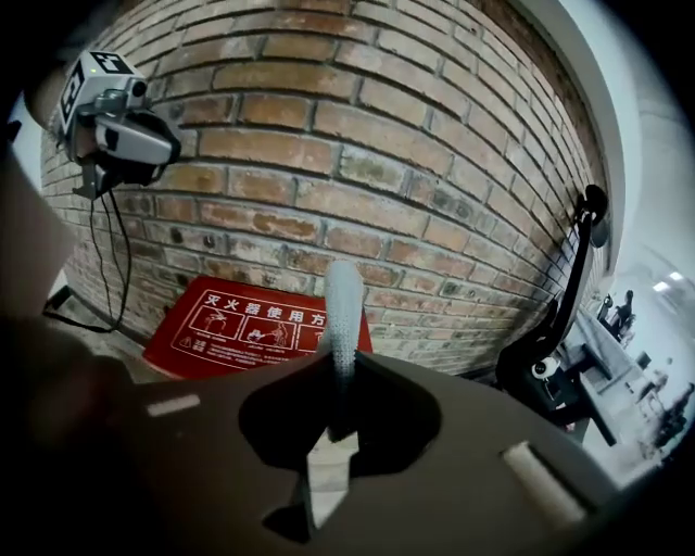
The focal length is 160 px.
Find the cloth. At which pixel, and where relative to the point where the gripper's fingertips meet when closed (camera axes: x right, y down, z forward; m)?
(341,308), offset (0.003, -0.031, -0.009)

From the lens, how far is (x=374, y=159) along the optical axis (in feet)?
0.755

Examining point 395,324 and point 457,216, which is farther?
point 395,324

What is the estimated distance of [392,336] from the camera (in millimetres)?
463

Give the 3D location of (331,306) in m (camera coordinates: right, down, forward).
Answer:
(-0.010, 0.021, 0.099)

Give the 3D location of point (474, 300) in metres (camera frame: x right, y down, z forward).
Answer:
(0.385, 0.084, 0.428)

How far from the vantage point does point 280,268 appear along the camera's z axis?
1.030 ft

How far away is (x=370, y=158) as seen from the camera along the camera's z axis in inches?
9.01

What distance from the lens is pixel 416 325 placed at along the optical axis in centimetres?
45.0

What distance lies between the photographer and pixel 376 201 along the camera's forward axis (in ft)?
0.875

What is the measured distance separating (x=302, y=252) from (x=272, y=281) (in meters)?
0.098

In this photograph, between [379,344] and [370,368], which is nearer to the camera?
[370,368]

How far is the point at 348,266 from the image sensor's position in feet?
0.361

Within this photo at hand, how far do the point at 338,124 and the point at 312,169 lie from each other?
8.2 cm

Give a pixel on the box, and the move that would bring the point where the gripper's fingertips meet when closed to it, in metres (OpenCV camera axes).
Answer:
(244, 325), offset (-0.162, 0.032, 0.127)

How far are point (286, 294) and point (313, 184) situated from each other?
0.694 feet

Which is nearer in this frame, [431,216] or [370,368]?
[370,368]

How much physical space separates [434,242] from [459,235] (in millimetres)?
65

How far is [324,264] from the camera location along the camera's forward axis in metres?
0.319
